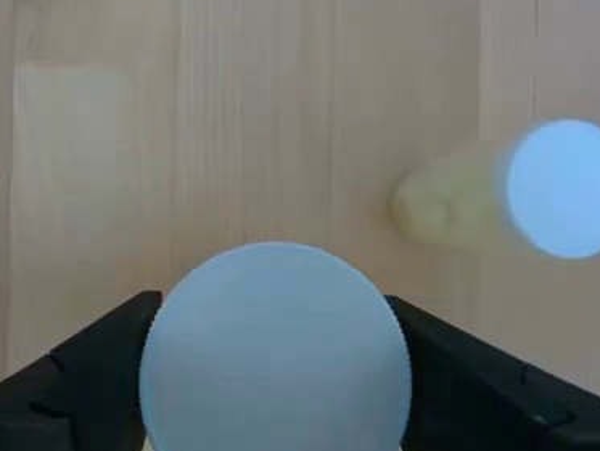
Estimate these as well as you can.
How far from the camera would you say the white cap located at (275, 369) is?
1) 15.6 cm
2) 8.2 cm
2) 8.2 cm
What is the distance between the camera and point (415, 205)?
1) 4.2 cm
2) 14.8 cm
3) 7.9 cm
2) 14.8 cm
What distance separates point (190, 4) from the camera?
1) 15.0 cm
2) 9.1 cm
1) 15.0 cm
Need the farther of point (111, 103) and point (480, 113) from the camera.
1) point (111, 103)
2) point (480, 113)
2) point (480, 113)
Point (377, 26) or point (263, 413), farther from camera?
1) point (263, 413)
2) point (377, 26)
2) point (377, 26)
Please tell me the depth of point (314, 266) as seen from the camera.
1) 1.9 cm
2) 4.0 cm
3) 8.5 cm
3) 8.5 cm
